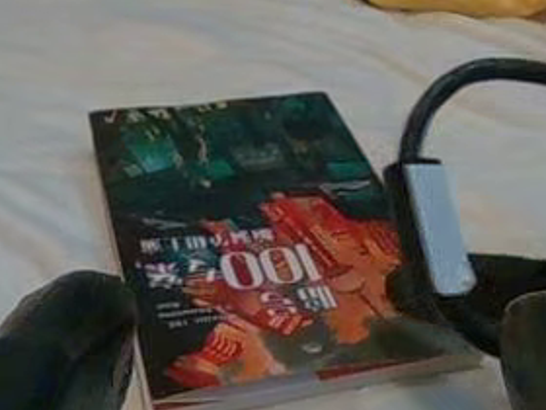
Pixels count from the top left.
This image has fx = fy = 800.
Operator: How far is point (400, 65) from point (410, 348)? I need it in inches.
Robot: about 10.2 in
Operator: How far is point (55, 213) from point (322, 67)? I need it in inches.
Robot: about 8.6 in
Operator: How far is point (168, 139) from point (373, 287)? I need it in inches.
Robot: about 5.7 in
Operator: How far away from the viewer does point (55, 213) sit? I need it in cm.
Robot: about 40.0 cm
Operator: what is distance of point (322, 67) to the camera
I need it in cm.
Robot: about 53.5 cm
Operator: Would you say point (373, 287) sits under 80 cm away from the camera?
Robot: yes
